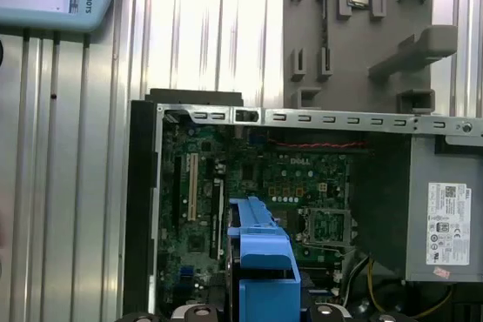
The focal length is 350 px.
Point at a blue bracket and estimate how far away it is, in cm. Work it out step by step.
Pixel: (268, 301)
Edge pixels: (239, 280), (298, 275)
Span in the image = √((298 - 239)² + (280 - 275)²) = 59 px
Physical span ≈ 2.1 cm
Depth = focal length × physical span / span in the image = 350 × 2.1 / 59 = 12.5 cm
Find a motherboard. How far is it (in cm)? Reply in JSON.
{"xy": [212, 164], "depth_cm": 45.1}
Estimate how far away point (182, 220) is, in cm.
45.0
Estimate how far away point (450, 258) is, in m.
0.325
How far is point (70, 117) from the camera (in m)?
0.465
